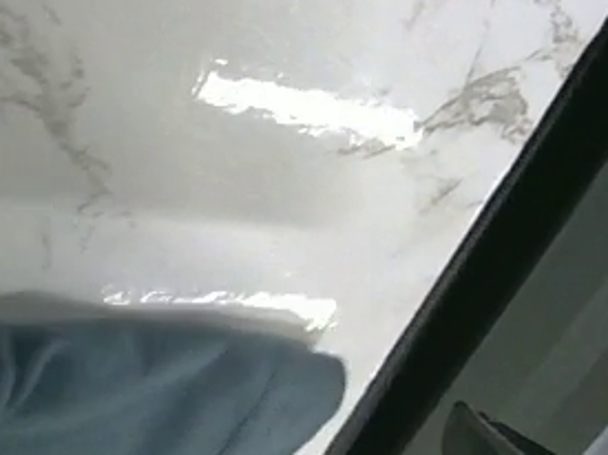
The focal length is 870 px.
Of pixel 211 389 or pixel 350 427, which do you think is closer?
pixel 211 389

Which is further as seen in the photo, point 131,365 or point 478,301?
point 478,301

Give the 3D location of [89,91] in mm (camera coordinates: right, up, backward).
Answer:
(-31, 20, -125)

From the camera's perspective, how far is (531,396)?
10.89 inches

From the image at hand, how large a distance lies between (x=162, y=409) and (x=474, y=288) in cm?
9.6

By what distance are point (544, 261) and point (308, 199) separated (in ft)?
0.296

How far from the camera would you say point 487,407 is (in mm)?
265

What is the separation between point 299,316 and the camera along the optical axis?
18.8cm

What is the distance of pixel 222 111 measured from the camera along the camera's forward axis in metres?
0.142

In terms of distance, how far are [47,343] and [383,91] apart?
0.075 meters

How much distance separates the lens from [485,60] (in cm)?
17.4

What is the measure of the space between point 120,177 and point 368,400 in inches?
4.63

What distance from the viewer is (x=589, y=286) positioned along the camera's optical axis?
254 mm

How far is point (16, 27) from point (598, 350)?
22.4 centimetres

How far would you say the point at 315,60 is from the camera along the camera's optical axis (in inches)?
5.82

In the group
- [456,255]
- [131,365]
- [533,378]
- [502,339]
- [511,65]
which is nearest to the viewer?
[131,365]

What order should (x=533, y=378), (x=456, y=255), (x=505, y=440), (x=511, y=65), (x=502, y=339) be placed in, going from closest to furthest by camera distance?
(x=505, y=440) < (x=511, y=65) < (x=456, y=255) < (x=502, y=339) < (x=533, y=378)

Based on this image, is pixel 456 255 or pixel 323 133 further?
pixel 456 255

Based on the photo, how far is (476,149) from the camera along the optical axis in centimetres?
18.9

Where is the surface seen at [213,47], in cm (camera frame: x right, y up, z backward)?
(-1.4, 2.7, -13.4)

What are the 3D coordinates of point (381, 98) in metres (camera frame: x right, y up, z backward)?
(0.014, 0.023, -0.162)

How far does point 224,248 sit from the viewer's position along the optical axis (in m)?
0.161

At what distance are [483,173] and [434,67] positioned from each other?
37 mm
